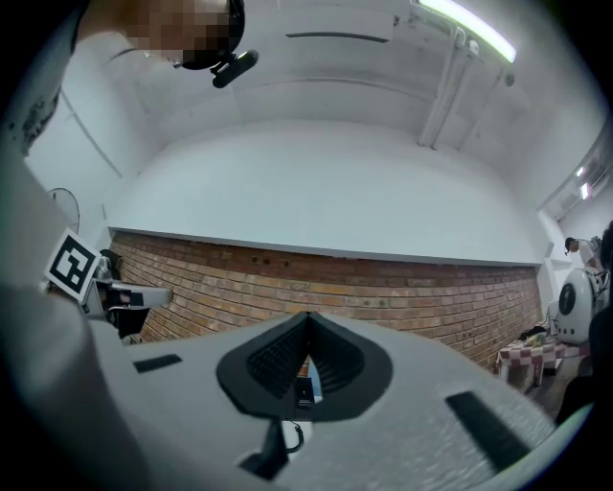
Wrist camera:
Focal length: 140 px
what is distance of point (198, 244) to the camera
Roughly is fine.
About 35 inches from the camera.
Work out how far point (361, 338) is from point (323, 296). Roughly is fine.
roughly 27 inches
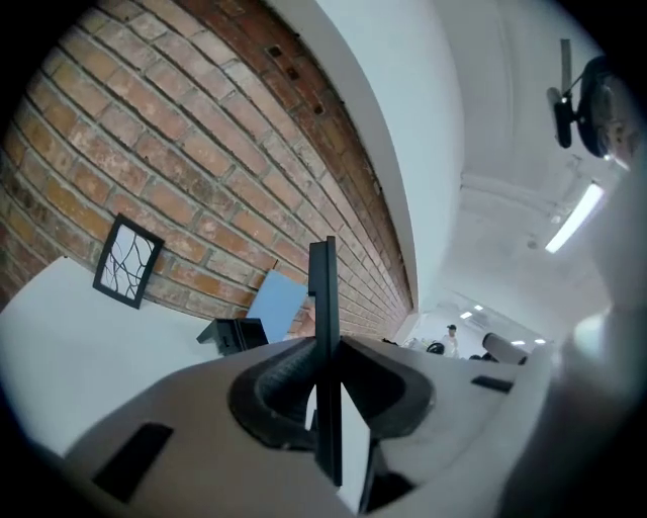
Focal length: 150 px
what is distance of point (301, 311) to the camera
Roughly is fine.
About 22 inches from the camera.
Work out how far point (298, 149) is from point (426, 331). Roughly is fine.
roughly 132 inches
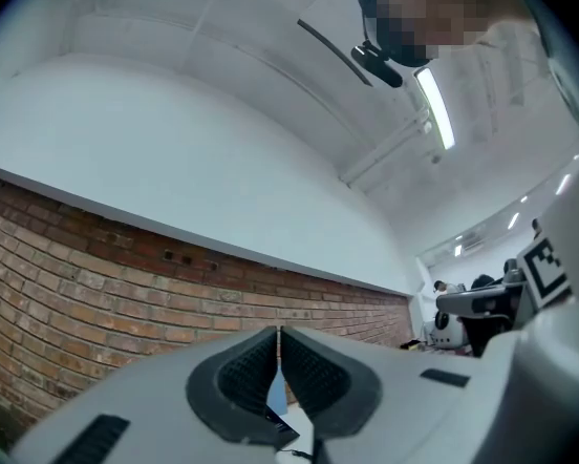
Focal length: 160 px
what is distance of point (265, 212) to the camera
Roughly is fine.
About 31 inches from the camera.
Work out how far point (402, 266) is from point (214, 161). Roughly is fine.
roughly 109 inches
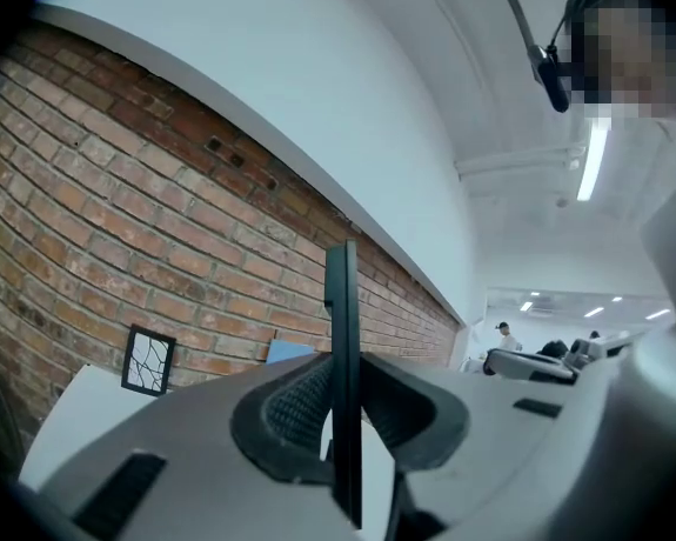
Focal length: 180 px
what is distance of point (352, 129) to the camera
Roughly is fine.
About 19 inches from the camera.
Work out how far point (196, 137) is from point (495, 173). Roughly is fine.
roughly 88 inches
